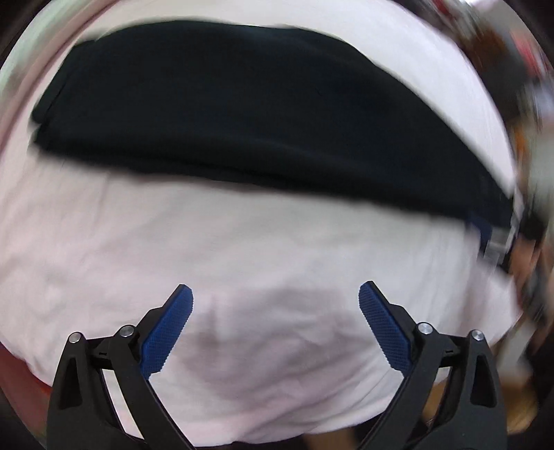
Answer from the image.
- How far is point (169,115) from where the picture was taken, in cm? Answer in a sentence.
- The camera is 16 cm from point (169,115).
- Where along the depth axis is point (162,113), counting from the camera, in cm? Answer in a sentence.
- It's about 15 cm away.
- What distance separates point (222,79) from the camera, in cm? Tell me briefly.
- Somewhere near 17 cm.
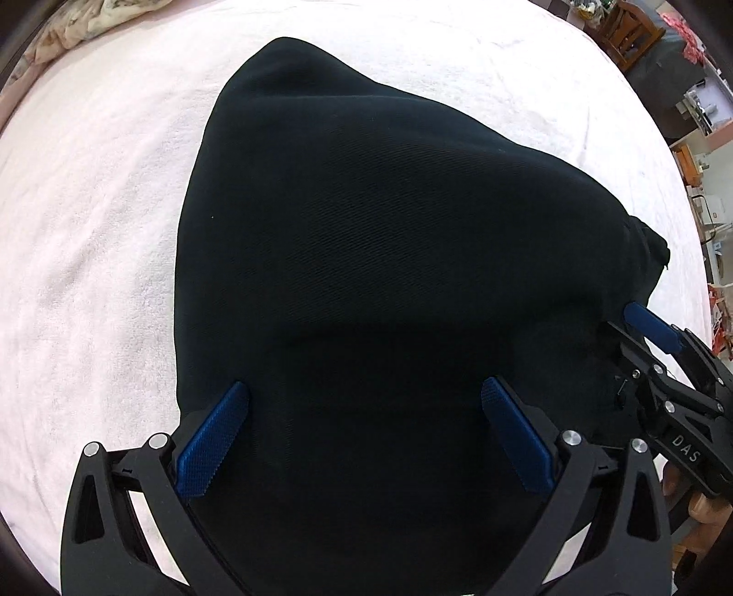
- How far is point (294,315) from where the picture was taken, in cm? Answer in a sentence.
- The camera is 11 cm from point (294,315).
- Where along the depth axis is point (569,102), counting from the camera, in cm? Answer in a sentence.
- It's about 20 cm away.
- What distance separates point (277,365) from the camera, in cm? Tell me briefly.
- Somewhere near 12 cm.
